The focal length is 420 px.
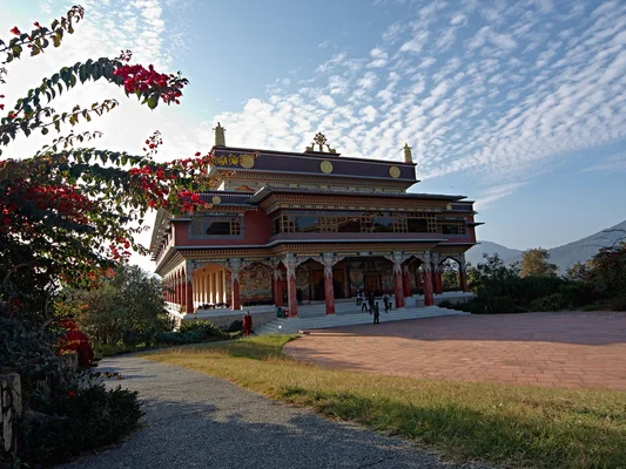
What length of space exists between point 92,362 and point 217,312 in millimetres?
14614

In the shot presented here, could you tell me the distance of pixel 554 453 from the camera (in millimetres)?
3372

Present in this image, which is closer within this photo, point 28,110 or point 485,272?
point 28,110

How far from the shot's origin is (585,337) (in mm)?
12855

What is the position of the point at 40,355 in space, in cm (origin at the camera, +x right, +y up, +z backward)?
(-262, -117, -403)

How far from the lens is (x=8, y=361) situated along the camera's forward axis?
12.7 feet

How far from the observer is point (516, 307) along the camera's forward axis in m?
25.7

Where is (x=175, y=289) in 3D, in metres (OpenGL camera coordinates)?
(-10.40, -4.13, -31.83)

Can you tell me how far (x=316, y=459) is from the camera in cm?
373

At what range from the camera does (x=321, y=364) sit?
1122cm

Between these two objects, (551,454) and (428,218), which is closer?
(551,454)

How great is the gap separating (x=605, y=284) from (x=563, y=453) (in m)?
21.9

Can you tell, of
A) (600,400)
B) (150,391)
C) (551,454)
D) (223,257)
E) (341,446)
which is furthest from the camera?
(223,257)

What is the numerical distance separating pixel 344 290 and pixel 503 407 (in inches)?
971

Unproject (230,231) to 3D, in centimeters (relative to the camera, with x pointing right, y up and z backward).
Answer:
(-463, 17, -2371)

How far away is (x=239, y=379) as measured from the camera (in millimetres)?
7500

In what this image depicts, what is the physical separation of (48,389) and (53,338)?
0.85m

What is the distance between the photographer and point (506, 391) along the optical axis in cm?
610

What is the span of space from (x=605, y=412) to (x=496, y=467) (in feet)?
6.65

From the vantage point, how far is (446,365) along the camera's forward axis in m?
10.1

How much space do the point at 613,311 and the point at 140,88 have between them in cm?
2335

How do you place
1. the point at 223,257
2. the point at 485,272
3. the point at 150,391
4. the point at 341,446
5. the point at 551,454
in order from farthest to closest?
the point at 485,272 > the point at 223,257 > the point at 150,391 > the point at 341,446 > the point at 551,454

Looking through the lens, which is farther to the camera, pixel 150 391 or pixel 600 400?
pixel 150 391
